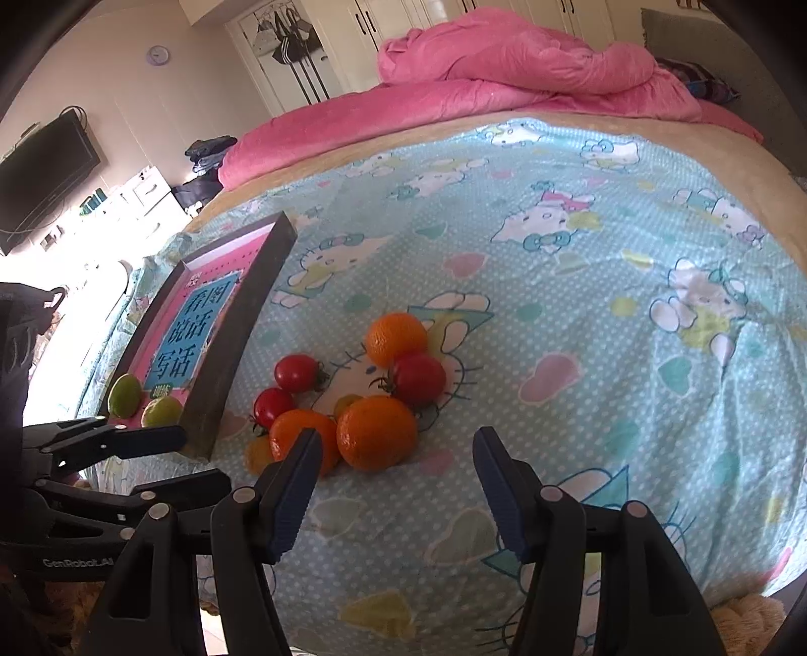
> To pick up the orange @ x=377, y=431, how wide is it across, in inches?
I'd estimate 1.6 in.
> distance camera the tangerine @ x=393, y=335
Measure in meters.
About 0.183 m.
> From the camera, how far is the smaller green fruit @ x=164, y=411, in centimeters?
Estimated at 18.4 cm.
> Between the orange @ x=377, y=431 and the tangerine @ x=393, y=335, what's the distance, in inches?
Best guess: 2.4 in.
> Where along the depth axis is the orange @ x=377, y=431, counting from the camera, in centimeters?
Depth: 14.7 cm.
